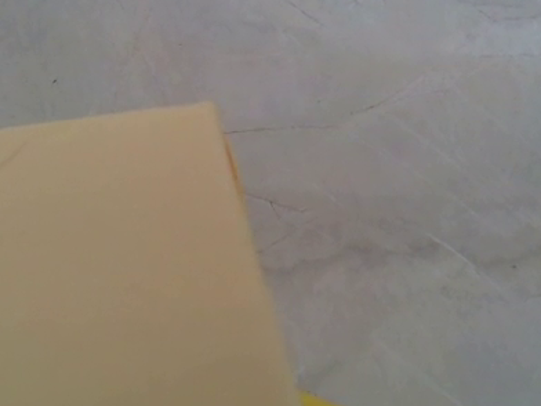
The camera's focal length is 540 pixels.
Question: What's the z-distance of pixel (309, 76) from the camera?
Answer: 0.164 m or so.

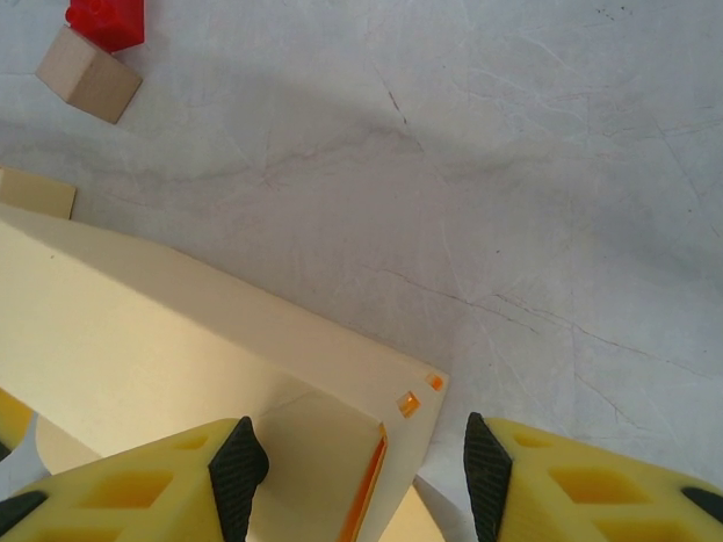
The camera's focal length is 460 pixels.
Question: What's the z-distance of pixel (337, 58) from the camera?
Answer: 0.208 m or so.

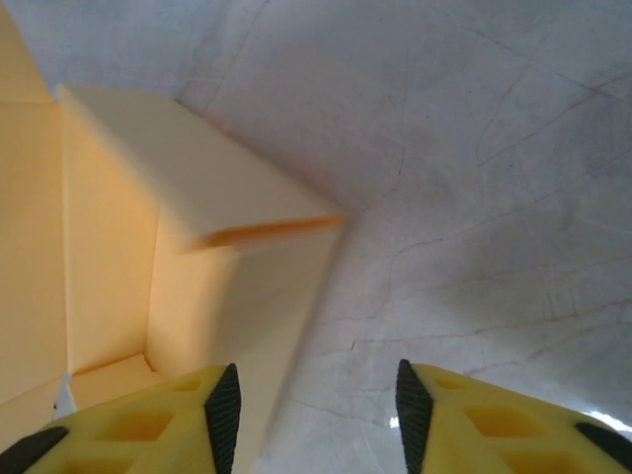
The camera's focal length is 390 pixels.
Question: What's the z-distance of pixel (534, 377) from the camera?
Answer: 0.097 m or so.

